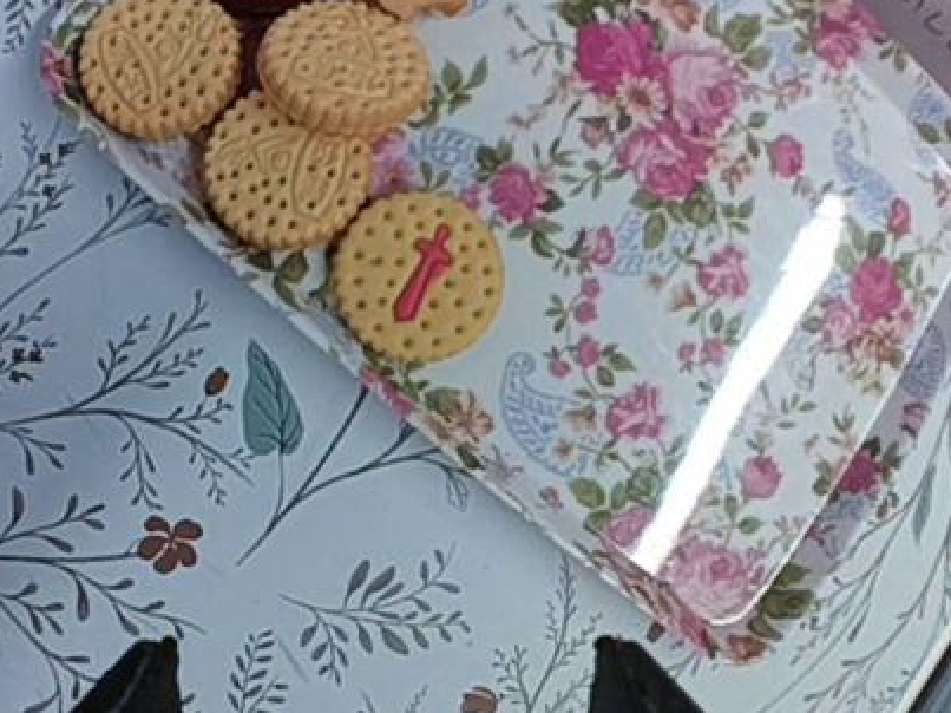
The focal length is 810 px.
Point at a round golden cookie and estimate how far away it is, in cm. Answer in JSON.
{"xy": [421, 275], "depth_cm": 22.4}
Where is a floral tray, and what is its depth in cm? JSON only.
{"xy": [713, 173], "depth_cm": 24.4}
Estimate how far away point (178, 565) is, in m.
0.217
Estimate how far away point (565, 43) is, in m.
0.245
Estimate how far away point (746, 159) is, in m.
0.246
